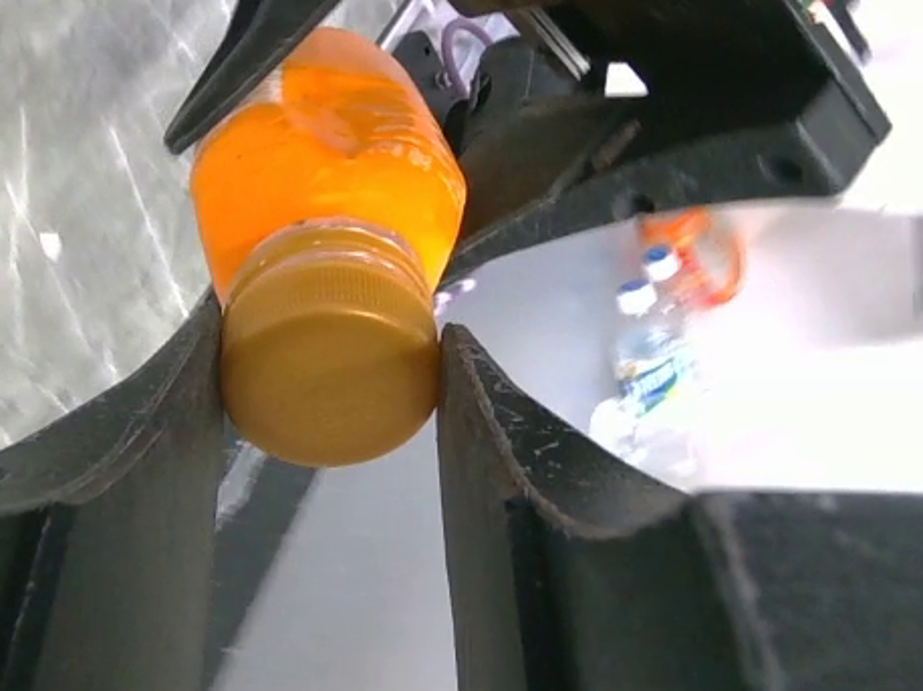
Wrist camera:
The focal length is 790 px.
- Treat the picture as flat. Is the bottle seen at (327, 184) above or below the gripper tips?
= above
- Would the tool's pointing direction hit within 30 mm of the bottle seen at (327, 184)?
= yes
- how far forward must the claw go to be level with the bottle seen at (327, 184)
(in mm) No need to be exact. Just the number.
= 25
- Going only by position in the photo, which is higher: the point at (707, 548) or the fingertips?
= the fingertips
